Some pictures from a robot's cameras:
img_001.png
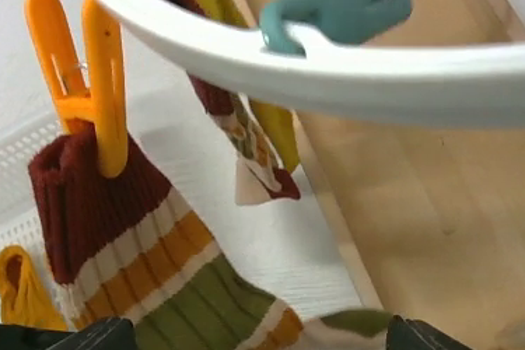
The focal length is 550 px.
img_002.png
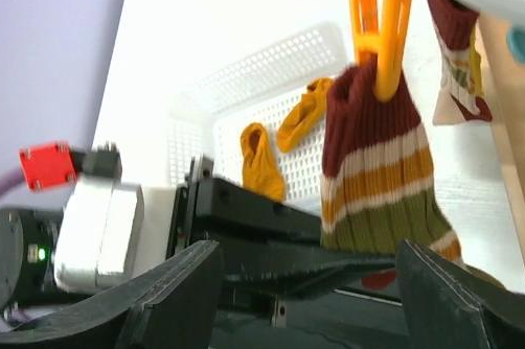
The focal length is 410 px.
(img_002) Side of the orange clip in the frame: right.
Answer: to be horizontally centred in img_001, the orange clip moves right.
